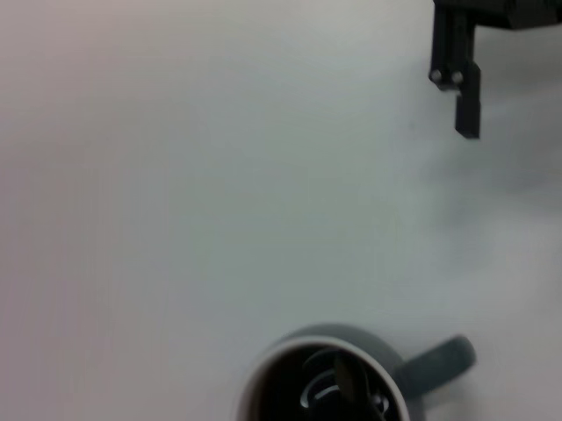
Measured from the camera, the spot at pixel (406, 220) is 32.8 cm away.
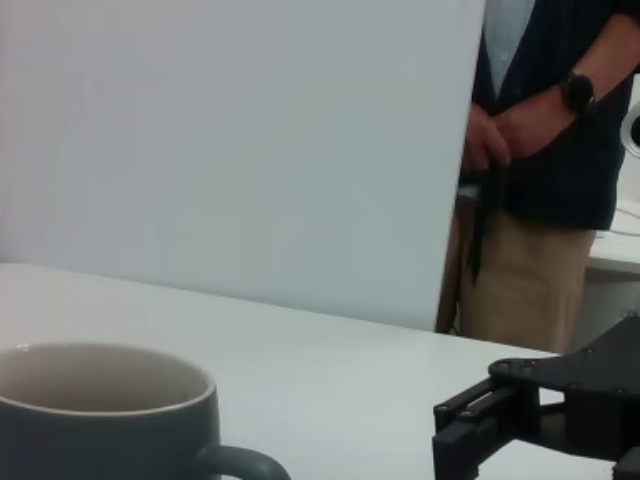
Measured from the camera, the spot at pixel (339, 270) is 83.7 cm away.
